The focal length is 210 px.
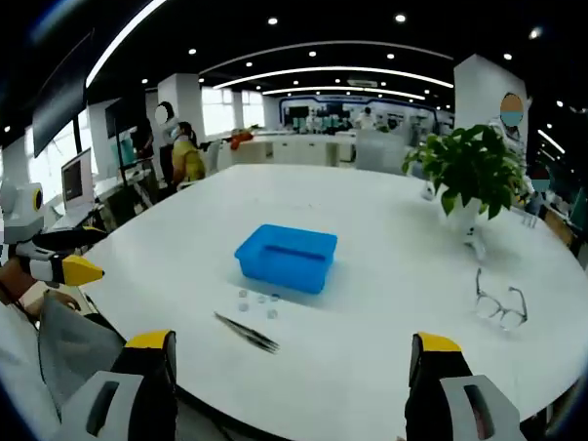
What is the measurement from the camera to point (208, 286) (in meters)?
0.35

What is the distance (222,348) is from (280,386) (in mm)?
100

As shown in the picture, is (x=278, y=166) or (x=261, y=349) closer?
(x=261, y=349)

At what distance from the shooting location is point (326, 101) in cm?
501.9

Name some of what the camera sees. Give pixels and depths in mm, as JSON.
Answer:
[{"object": "washers", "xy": [260, 299], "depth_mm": 330}]

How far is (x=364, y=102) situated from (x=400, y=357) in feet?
19.12

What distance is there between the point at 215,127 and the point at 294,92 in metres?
2.49

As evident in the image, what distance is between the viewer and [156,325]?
26.2 centimetres

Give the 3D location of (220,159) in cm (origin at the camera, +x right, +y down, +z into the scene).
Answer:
(-118.7, -100.8, 312.4)

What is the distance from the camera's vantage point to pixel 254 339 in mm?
259

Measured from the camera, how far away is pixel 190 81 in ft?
10.19

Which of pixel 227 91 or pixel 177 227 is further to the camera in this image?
pixel 227 91

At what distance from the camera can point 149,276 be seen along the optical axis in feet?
1.22

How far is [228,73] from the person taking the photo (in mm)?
3975

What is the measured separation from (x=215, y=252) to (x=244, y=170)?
80.7cm

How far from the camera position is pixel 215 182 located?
3.190ft

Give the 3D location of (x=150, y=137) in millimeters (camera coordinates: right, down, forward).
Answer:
(-1815, -1101, 2012)

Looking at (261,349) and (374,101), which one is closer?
(261,349)
